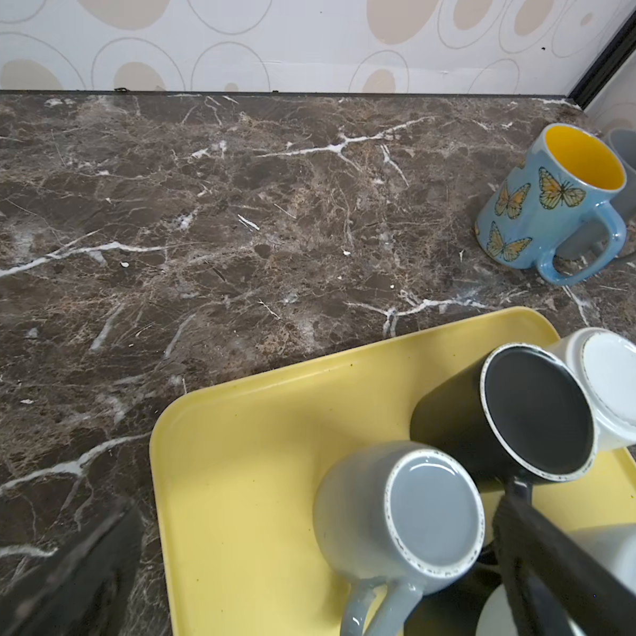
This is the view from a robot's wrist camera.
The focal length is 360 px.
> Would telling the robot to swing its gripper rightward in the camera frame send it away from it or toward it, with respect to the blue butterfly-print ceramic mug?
toward it
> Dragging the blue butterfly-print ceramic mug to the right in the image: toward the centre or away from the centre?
away from the centre
